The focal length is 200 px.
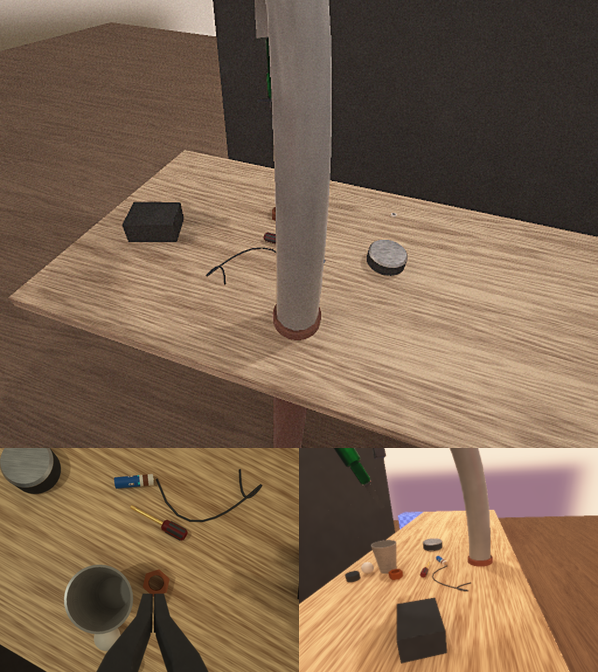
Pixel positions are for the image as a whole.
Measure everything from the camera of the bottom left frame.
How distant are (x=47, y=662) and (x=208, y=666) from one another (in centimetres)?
26.2

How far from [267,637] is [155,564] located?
219mm

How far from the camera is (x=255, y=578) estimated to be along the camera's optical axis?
338 mm

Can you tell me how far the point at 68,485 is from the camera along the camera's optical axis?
0.361 meters

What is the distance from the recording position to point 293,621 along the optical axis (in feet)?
1.084

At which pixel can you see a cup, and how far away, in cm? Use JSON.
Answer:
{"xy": [98, 599], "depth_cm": 33.5}

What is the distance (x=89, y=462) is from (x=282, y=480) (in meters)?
0.341

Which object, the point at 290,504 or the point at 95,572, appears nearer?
the point at 95,572

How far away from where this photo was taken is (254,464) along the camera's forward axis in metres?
0.354

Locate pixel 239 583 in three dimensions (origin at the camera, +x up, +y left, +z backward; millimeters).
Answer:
(-39, -151, -338)

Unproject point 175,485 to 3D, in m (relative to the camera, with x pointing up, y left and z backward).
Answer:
(0.131, -0.045, -0.355)

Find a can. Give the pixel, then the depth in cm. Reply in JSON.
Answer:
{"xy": [30, 469], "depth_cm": 32.9}

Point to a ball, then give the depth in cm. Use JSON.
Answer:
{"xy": [106, 640], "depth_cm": 29.9}

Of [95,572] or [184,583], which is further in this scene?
[184,583]

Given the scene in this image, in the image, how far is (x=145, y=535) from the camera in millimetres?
350

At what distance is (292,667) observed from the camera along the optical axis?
1.065 ft

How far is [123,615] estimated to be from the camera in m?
0.263

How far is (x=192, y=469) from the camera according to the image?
14.05 inches

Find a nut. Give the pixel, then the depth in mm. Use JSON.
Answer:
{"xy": [162, 576], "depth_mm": 323}

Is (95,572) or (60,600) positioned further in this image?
(60,600)

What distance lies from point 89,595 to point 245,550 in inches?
10.36

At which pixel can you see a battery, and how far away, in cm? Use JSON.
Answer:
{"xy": [134, 481], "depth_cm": 34.0}

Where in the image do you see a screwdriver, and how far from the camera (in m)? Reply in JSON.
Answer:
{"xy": [166, 525], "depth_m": 0.330}
